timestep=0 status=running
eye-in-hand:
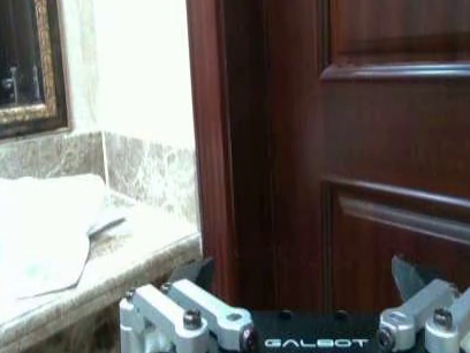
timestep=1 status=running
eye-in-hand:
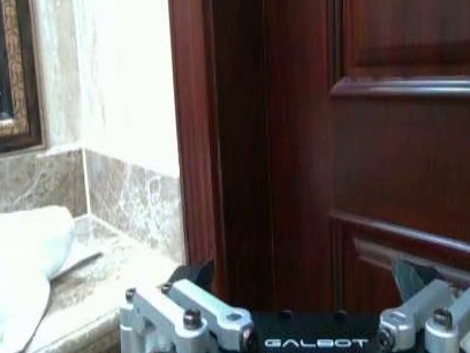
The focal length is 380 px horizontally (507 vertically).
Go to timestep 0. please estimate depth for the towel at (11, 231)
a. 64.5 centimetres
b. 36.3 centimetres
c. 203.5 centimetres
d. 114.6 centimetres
a. 64.5 centimetres
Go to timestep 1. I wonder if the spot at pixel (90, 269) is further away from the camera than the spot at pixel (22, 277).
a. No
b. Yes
b. Yes
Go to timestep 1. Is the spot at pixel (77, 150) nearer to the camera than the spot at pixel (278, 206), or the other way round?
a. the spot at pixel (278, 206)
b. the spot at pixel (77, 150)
a. the spot at pixel (278, 206)
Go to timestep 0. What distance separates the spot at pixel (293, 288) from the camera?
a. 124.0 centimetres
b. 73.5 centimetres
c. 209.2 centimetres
b. 73.5 centimetres
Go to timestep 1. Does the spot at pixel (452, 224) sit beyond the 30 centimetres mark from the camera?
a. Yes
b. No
a. Yes
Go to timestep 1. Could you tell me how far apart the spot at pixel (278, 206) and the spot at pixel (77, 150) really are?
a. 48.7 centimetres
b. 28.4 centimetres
a. 48.7 centimetres
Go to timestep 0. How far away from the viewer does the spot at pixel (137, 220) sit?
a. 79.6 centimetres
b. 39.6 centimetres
a. 79.6 centimetres
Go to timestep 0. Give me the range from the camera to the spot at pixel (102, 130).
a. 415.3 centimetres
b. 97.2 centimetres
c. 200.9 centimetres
b. 97.2 centimetres
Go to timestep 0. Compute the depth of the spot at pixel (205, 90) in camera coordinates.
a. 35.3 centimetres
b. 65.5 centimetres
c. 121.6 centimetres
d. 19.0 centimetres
b. 65.5 centimetres
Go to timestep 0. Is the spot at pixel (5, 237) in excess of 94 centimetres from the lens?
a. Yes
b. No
b. No
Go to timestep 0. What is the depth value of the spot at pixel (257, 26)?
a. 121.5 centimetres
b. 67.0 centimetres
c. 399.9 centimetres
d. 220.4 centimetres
b. 67.0 centimetres
